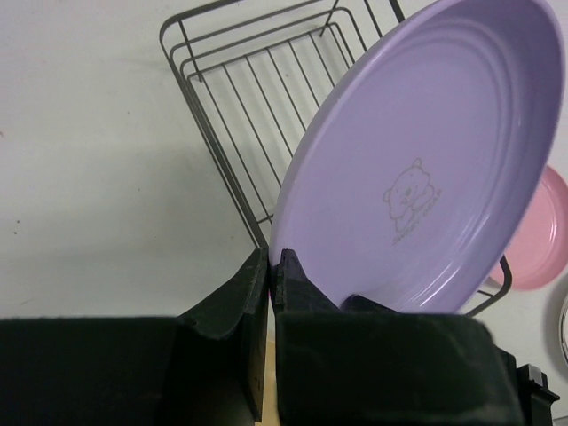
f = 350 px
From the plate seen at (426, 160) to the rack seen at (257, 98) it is 315 mm.
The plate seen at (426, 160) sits 177 mm from the camera.
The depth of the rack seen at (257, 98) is 445 mm.
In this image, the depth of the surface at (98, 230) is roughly 399 mm.
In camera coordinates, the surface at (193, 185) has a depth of 424 mm.
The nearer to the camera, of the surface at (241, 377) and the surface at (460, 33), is the surface at (241, 377).
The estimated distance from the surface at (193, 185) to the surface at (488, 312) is 464 mm.
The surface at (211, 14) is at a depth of 434 mm.
